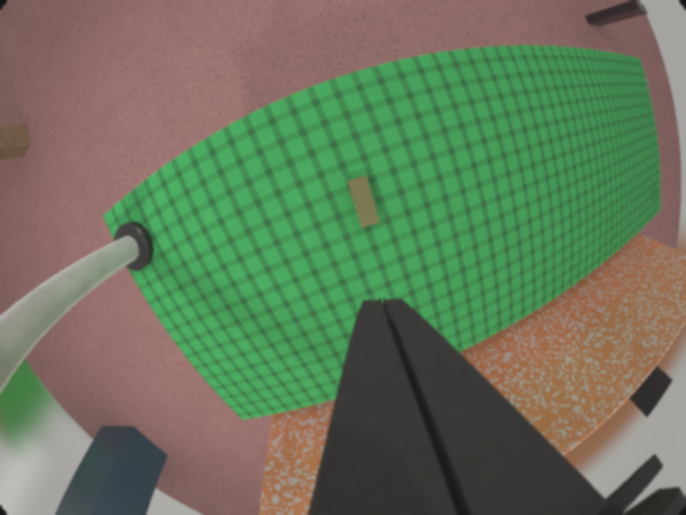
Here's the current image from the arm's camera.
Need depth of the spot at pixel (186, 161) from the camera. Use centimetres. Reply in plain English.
The spot at pixel (186, 161) lies at roughly 34 cm from the camera.
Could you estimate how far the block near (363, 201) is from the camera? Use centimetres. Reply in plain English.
The distance between the lens and the block near (363, 201) is 37 cm.
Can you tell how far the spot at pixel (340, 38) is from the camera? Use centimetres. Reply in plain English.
The estimated depth of the spot at pixel (340, 38) from the camera is 87 cm.
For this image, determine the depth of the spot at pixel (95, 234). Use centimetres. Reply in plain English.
From the viewpoint of this photo, the spot at pixel (95, 234) is 105 cm away.
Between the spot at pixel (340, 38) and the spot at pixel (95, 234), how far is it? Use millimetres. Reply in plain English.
The actual distance between the spot at pixel (95, 234) and the spot at pixel (340, 38) is close to 1667 mm.
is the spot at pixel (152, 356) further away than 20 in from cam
yep
